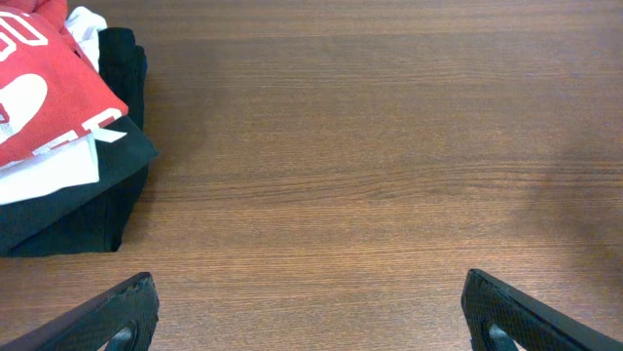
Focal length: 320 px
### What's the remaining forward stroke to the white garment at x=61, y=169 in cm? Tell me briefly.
17.3 centimeters ahead.

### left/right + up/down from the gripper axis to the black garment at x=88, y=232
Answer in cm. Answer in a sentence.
Shift 21.7 centimeters to the left and 11.0 centimeters down.

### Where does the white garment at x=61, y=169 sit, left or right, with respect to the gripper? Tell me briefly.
From what I can see, left.

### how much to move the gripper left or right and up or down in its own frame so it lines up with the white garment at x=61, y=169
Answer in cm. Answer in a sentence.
To center the white garment at x=61, y=169 on the tool axis, the gripper moves 21.5 centimeters to the left and 4.1 centimeters down.

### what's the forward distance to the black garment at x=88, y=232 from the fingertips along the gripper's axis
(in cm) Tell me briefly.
17.6 centimeters or so.

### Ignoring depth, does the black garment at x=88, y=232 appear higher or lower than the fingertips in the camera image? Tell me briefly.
In the camera image, the black garment at x=88, y=232 appears higher than the fingertips.

